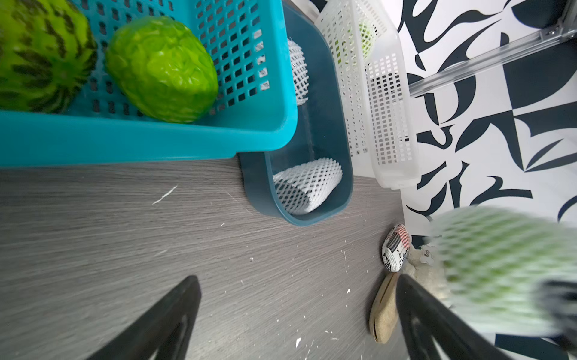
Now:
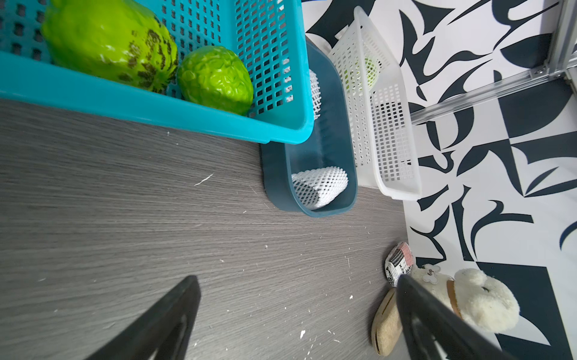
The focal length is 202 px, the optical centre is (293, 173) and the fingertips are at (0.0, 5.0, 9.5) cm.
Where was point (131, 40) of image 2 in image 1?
out of view
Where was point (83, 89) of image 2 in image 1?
out of view
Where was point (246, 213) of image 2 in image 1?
[225, 225]
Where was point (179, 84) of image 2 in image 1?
[110, 75]
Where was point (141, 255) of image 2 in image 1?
[83, 305]
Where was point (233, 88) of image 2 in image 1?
[184, 77]
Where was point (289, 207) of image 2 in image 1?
[275, 213]
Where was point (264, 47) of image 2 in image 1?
[229, 16]
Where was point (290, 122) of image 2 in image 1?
[267, 117]
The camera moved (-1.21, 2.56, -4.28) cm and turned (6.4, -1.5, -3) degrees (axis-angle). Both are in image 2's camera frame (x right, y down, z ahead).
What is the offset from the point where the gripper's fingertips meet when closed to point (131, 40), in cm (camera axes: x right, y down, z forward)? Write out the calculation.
Match in image 1: out of view, so can't triangulate
Estimated depth ≈ 13.3 cm
Right of the camera ≈ -10.8 cm
Down from the camera ≈ -8.3 cm
From the fingertips = (right, down, depth) - fingertips = (-10.8, -8.3, 13.3) - (0.0, 5.0, 9.5) = (-10.8, -13.3, 3.8) cm
Between the fingers? no
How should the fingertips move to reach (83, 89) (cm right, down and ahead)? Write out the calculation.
Match in image 1: out of view, so can't triangulate
Estimated depth ≈ 8.8 cm
Right of the camera ≈ -9.3 cm
Down from the camera ≈ -3.5 cm
From the fingertips = (right, down, depth) - fingertips = (-9.3, -3.5, 8.8) - (0.0, 5.0, 9.5) = (-9.3, -8.5, -0.7) cm
Between the fingers? no
